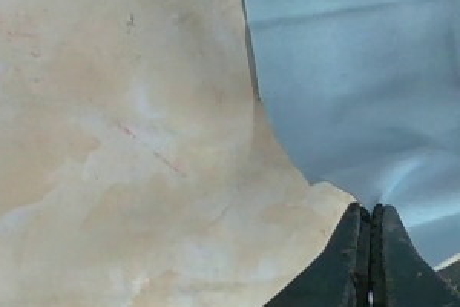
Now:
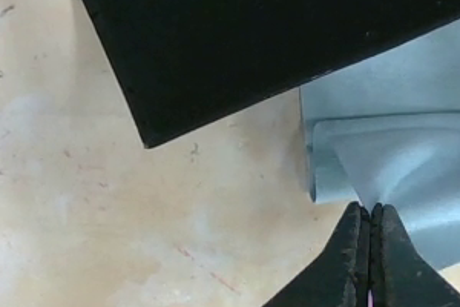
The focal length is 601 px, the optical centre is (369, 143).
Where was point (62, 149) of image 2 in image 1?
out of view
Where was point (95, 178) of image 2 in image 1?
[27, 47]
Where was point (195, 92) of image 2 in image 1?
out of view
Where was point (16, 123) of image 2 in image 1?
out of view
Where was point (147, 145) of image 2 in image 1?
out of view
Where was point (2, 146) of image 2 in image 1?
out of view
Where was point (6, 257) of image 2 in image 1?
out of view
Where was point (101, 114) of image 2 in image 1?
out of view
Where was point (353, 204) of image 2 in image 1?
on the gripper
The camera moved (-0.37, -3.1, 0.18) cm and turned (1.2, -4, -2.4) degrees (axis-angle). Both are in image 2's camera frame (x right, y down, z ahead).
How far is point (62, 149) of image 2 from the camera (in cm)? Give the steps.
Match in image 1: out of view, so can't triangulate
Depth: about 13.9 cm
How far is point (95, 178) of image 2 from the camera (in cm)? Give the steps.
Match in image 1: (27, 47)
Lens distortion: small
With the camera's turn undone = (27, 47) rotated by (-1.2, 4, 2.4) degrees = (85, 50)
Shift in y = 50 - 178 = -128 px
Pixels from centre = 50 - 143 = -93 px
Depth = (focal length * move down - pixels from centre * move ahead) / shift = (601 * (-3.1) - (-93) * 0.18) / (-128) = (-1863.1 - (-16.74)) / (-128) = -1846.36 / (-128) = 14.4 cm
